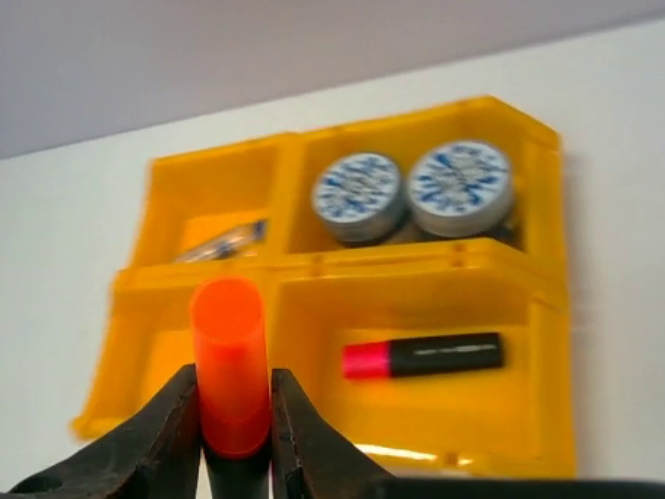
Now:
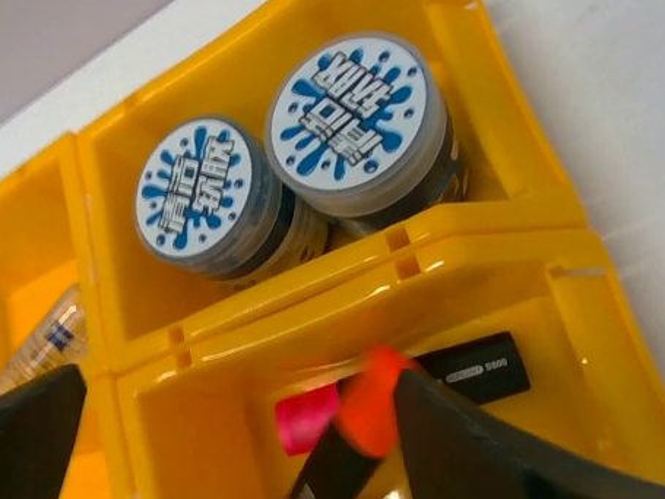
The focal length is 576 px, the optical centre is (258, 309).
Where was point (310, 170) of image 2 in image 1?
[426, 201]
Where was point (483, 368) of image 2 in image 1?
[478, 347]
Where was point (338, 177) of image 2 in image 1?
[439, 209]
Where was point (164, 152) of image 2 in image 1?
[346, 164]
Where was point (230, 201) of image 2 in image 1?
[375, 201]
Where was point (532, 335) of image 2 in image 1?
[510, 341]
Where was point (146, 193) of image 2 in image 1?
[325, 182]
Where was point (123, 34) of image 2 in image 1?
[333, 86]
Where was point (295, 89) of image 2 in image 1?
[435, 157]
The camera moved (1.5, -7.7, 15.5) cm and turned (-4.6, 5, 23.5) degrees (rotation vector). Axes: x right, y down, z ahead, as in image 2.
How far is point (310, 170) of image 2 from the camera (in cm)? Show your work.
In image 1: (426, 201)
Lens distortion: small
With the camera's turn undone = (426, 201) rotated by (4.6, -5, -23.5) degrees = (311, 107)
Shift in y = 107 - 170 = -63 px
Pixels from centre = 107 - 309 = -202 px
Depth = (focal length * move down - pixels from centre * move ahead) / shift = (576 * (-7.7) - (-202) * 15.5) / (-63) = (-4435.2 - (-3131)) / (-63) = -1304.2 / (-63) = 20.7 cm
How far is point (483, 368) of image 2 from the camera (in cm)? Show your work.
In image 1: (478, 347)
Lens distortion: small
With the camera's turn undone = (478, 347) rotated by (4.6, -5, -23.5) degrees = (412, 223)
Shift in y = 223 - 368 = -145 px
Pixels from centre = 223 - 309 = -86 px
Depth = (focal length * move down - pixels from centre * move ahead) / shift = (576 * (-7.7) - (-86) * 15.5) / (-145) = (-4435.2 - (-1333)) / (-145) = -3102.2 / (-145) = 21.4 cm
